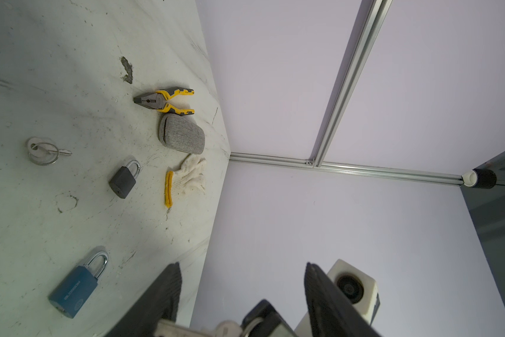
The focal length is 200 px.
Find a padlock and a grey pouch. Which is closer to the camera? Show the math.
Padlock: at (68, 297), depth ≈ 20.6 cm
Grey pouch: at (180, 135), depth ≈ 36.1 cm
Compare the depths: 20.6 < 36.1
Closer: padlock
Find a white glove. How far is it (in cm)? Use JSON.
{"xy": [184, 181], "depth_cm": 44.1}
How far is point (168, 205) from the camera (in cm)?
39.4
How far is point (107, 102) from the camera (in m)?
0.24
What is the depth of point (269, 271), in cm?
71.3
